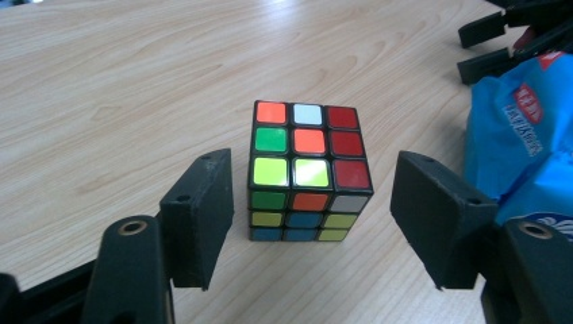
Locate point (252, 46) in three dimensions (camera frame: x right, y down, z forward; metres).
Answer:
(-0.032, -0.112, 0.285)

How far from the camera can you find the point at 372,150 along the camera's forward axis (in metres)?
0.218

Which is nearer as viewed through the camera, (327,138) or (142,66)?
(327,138)

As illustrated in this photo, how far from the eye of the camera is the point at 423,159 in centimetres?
9.4

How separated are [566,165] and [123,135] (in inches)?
10.16

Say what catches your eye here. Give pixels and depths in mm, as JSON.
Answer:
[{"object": "blue wipes pack", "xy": [523, 145], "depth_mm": 156}, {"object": "desk", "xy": [134, 87], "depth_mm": 235}]

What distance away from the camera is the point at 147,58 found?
25.9cm

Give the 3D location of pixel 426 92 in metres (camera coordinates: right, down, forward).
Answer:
(0.130, -0.064, 0.268)

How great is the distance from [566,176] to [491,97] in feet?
0.255

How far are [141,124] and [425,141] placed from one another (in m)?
0.216

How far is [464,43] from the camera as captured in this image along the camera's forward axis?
12.58 inches

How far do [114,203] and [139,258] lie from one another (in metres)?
0.136

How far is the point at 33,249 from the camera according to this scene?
15.3cm

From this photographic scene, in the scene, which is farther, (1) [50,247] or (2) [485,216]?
(1) [50,247]

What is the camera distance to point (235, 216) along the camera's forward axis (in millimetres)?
175

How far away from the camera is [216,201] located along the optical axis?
0.086m

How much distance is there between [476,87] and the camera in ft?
0.711

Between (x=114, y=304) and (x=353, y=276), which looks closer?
(x=114, y=304)
